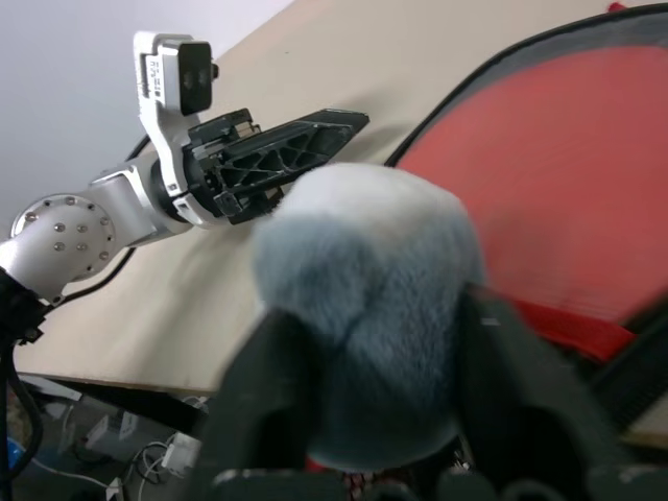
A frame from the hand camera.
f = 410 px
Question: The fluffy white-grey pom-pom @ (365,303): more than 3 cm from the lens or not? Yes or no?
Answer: yes

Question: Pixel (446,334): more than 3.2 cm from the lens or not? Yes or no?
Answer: yes

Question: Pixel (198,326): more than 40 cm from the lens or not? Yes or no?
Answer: no

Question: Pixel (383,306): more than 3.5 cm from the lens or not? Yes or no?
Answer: yes

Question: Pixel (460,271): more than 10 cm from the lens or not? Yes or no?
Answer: no

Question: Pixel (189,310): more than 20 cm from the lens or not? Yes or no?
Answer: yes

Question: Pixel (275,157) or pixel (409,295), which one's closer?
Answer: pixel (409,295)

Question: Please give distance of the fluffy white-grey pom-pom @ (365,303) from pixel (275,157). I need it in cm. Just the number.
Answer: 19.5

